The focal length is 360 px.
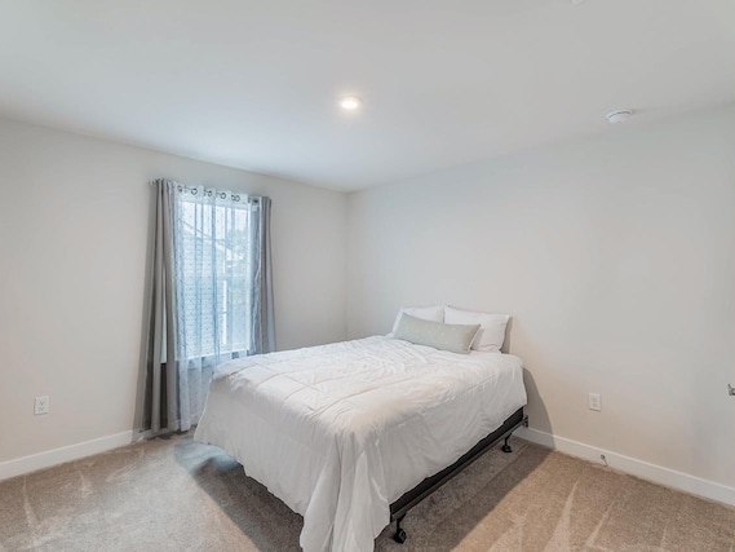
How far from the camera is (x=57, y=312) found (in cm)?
263

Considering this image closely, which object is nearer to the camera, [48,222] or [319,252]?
[48,222]

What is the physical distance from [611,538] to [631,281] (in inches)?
60.8

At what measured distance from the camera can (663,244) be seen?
92.1 inches

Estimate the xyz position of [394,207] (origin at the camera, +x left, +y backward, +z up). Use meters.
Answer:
(-0.30, -4.03, 0.76)

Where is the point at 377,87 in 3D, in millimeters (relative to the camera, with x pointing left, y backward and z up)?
(-59, -2015, 1043)

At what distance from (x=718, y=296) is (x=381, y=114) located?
7.67 feet

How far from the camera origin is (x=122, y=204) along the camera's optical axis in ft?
9.54

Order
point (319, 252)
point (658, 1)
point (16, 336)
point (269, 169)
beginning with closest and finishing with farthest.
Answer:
point (658, 1) → point (16, 336) → point (269, 169) → point (319, 252)

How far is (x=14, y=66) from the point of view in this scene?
6.06 feet

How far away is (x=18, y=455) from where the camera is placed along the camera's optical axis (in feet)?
8.11

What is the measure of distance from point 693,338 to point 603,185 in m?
1.14

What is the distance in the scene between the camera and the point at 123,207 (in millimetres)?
2914

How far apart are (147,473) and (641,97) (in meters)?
3.86

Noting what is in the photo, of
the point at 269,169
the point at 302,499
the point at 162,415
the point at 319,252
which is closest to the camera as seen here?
the point at 302,499

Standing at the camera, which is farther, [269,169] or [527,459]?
[269,169]

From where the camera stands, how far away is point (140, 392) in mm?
2983

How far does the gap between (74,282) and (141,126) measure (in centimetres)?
124

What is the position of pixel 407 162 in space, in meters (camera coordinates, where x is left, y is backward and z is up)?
(-0.37, -3.35, 1.05)

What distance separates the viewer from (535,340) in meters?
2.91

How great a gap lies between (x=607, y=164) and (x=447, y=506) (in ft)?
8.22

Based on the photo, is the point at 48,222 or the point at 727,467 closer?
the point at 727,467

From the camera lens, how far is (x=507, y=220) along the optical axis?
10.1 ft
